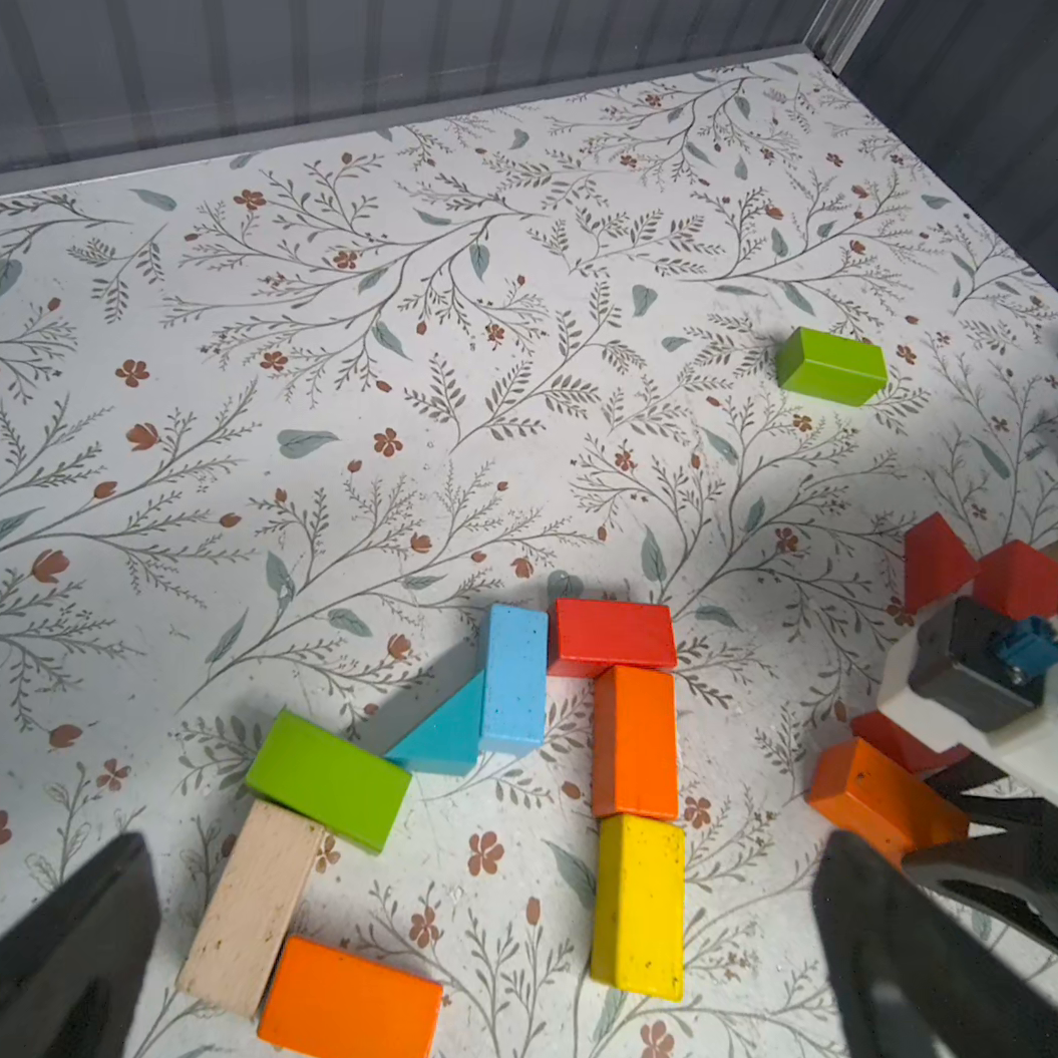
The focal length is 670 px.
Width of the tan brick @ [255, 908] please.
approximately 3.0 cm
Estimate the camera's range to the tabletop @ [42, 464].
approximately 33.2 cm
